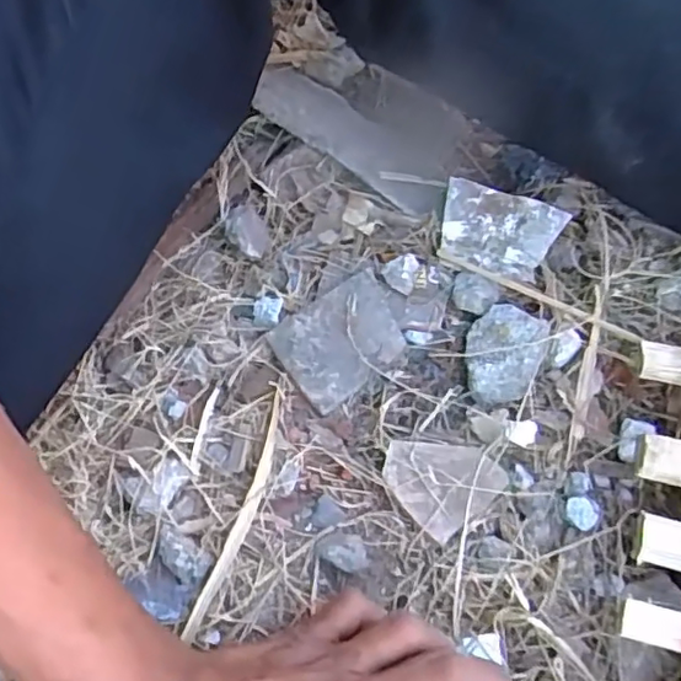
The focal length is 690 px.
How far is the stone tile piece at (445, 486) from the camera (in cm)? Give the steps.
Endpoints: (393, 440), (474, 521)
True span ≈ 5.8 cm
Span in the image = sqrt((474 - 393)^2 + (521 - 440)^2) = 115 px
Depth = focal length * true span / span in the image = 690 * 5.8 / 115 = 34.8 cm
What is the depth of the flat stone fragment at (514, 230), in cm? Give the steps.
Endpoints: (448, 182), (568, 222)
True span ≈ 7.6 cm
Span in the image = sqrt((568 - 448)^2 + (222 - 182)^2) = 126 px
Depth = focal length * true span / span in the image = 690 * 7.6 / 126 = 41.6 cm
